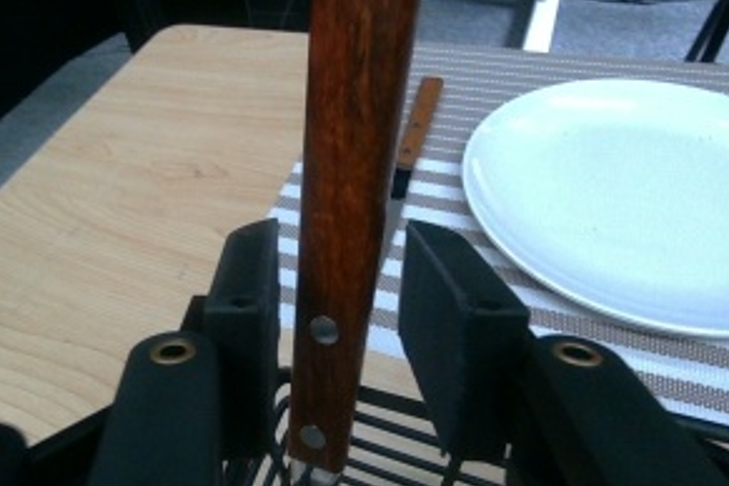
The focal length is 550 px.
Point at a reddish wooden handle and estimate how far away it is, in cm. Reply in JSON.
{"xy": [364, 8], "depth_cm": 8.1}
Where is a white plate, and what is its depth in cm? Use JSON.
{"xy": [645, 181], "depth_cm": 31.8}
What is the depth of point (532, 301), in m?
0.276
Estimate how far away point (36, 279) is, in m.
0.330
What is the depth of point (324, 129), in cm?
7.6
